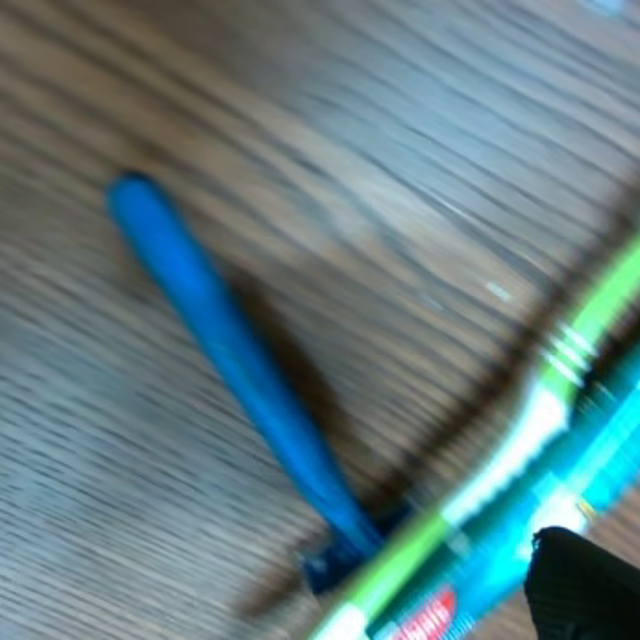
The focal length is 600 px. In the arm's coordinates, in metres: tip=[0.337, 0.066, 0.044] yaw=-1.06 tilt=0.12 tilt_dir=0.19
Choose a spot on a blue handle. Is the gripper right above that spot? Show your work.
Blue handle: pixel (169, 250)
Spot straight below the gripper: (245, 425)
Error right in the picture ≈ -0.015 m
Error up in the picture ≈ 0.038 m
Picture right, in the arm's axes = (cos(yaw), sin(yaw)) = (cos(-1.06), sin(-1.06)) = (0.489, -0.872)
Picture up, in the arm's axes = (-sin(yaw), cos(yaw)) = (0.872, 0.489)
Move = error right × picture right + error up × picture up = -0.015 × (0.489, -0.872) + 0.038 × (0.872, 0.489) = (0.026, 0.032) m
Target = tip + move = (0.337, 0.066) + (0.026, 0.032) = (0.363, 0.098) m
Distance to move = √(0.026² + 0.032²) = 0.041 m
Lined up (within 0.02 m)? 0.041 ≥ 0.02, so no
